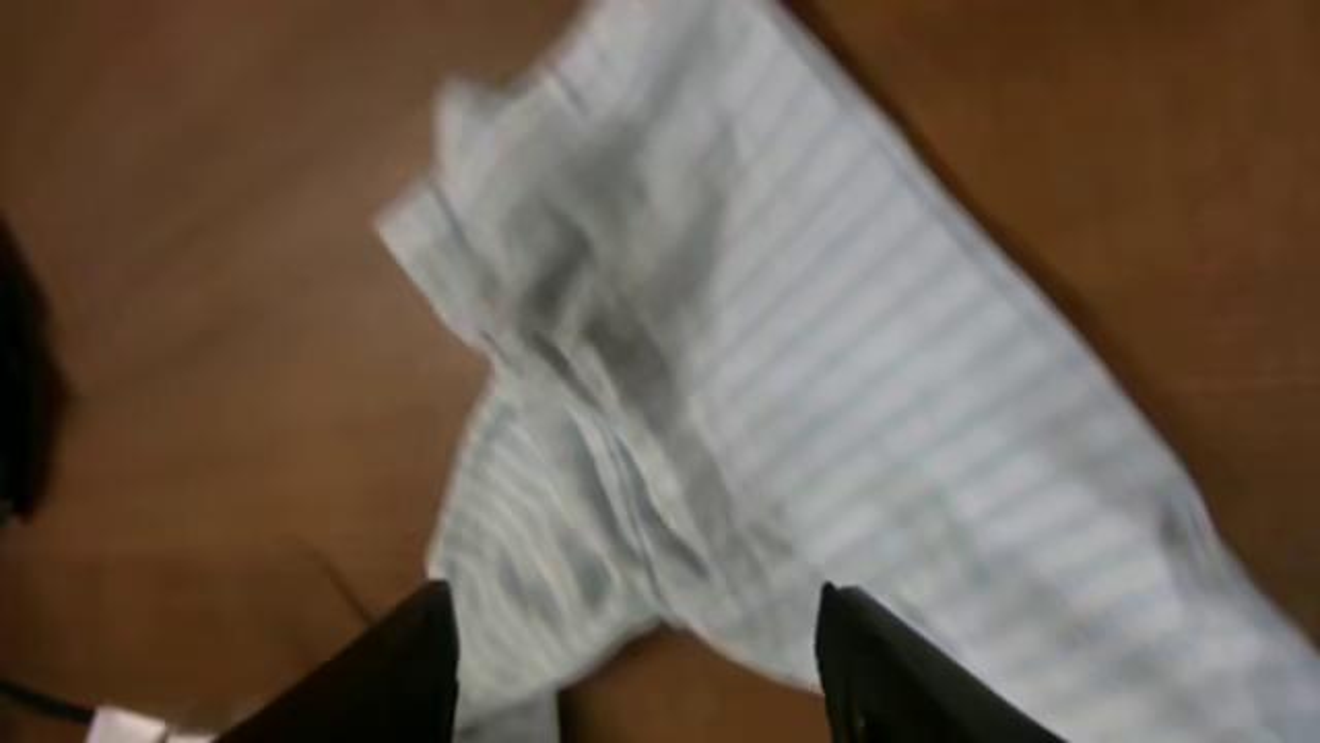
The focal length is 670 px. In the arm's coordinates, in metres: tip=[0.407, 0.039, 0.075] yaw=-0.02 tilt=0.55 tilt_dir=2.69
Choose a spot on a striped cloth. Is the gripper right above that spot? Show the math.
Striped cloth: pixel (799, 405)
Spot straight below the gripper: (822, 446)
Gap right in the picture ≈ -0.006 m
Gap up in the picture ≈ 0.010 m
Picture right, in the arm's axes = (cos(yaw), sin(yaw)) = (cos(-0.02), sin(-0.02)) = (1.000, -0.020)
Picture up, in the arm's axes = (-sin(yaw), cos(yaw)) = (0.020, 1.000)
Move = gap right · picture right + gap up · picture up = -0.006 · (1.000, -0.020) + 0.010 · (0.020, 1.000) = (-0.006, 0.010) m
Target = tip + move = (0.407, 0.039) + (-0.006, 0.010) = (0.401, 0.049) m
Length of the move = √((-0.006)² + 0.010²) = 0.012 m
Lined up (within 0.02 m)? 0.012 < 0.02, so yes
